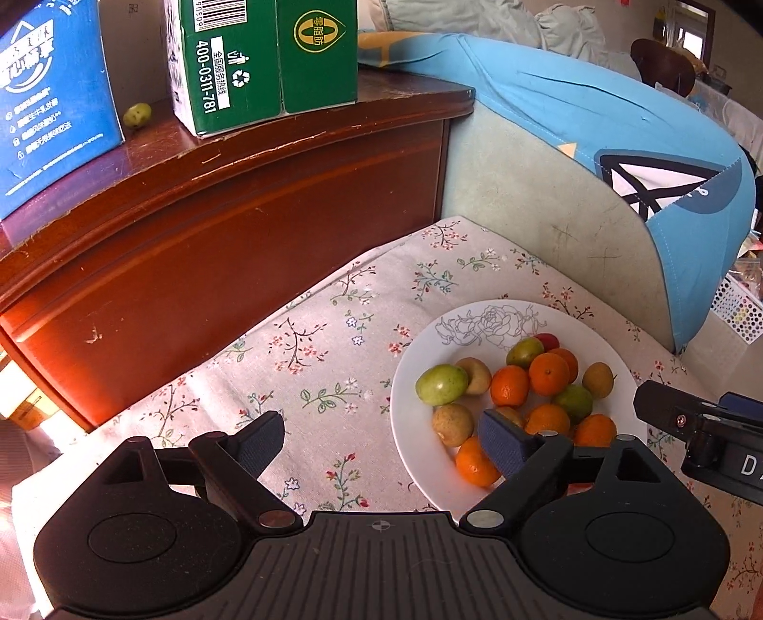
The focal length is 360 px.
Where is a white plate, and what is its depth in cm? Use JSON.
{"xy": [483, 330], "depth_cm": 28.7}
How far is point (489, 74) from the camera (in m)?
0.275
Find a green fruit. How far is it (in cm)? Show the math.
Pixel: (446, 382)
Edges: (416, 393), (468, 375)
Apparent size = sqrt((468 - 416)^2 + (393 - 375)^2) = 55 px
Actual size ≈ 3.6 cm
Depth = focal length * actual size / apparent size = 360 * 3.6 / 55 = 23.6 cm
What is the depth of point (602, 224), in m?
0.275
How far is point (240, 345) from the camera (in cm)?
28.3
